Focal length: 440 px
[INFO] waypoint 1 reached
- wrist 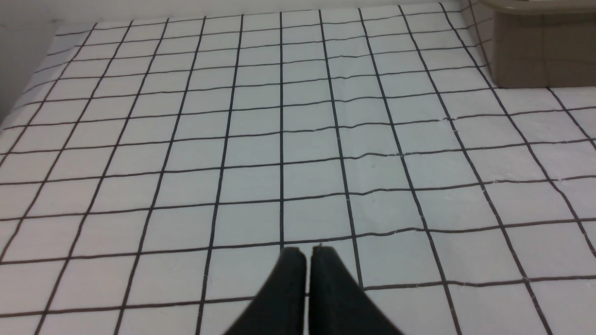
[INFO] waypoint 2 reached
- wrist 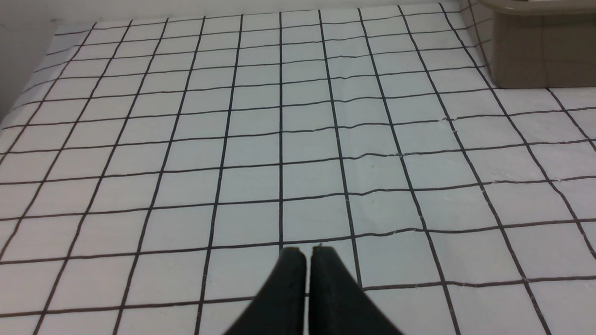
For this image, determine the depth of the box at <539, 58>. Approx. 35.2 cm.
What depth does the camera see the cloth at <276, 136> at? Approx. 36.8 cm.
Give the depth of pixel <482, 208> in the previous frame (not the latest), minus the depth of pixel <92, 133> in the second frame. -9.6 cm.
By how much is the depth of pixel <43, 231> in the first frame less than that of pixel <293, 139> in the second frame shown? 5.4 cm.
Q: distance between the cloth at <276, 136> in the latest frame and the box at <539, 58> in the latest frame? Approx. 21.9 cm.
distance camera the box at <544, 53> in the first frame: Approx. 34.8 cm.
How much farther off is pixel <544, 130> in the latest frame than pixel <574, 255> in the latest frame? Approx. 8.5 cm.
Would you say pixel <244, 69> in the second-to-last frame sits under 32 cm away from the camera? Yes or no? No.
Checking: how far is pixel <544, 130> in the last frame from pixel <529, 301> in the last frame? Approx. 16.1 cm.
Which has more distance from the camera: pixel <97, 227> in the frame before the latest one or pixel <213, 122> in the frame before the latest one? Pixel <213, 122> in the frame before the latest one.
